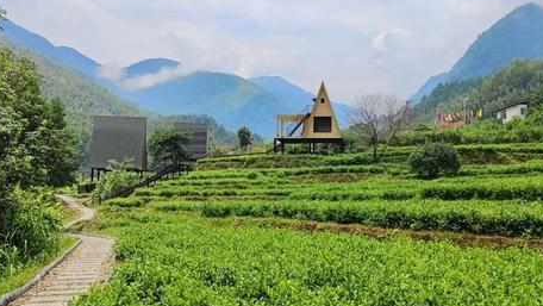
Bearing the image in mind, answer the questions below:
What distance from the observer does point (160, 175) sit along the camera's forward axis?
51016 millimetres

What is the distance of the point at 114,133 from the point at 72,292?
170 feet

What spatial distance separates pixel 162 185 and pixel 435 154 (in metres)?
24.2

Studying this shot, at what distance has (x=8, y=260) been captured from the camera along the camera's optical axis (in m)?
14.7

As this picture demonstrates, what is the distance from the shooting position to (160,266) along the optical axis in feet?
34.3

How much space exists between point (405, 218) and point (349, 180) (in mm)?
19715

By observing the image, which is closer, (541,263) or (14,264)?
(541,263)

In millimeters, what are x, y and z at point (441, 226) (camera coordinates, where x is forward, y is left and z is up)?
(17690, -6259, -2726)

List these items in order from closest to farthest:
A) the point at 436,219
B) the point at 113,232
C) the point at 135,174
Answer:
the point at 436,219 < the point at 113,232 < the point at 135,174

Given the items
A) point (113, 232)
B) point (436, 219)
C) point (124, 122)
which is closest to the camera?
point (436, 219)

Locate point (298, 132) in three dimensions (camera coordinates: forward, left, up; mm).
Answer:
(60565, -3365, 2521)

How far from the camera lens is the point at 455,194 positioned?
77.2 ft

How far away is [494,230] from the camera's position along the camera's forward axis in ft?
52.6

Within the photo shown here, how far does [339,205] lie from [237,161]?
31023 mm

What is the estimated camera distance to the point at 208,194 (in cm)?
3901

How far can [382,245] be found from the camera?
1389cm

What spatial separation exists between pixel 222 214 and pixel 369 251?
17.6m

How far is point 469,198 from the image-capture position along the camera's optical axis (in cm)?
2313

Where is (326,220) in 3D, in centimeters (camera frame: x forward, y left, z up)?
(2277, -260, -316)

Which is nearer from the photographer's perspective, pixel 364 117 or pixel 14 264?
pixel 14 264

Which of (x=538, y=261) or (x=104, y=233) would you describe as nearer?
(x=538, y=261)

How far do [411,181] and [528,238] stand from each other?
54.3ft

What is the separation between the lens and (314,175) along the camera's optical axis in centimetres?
4129
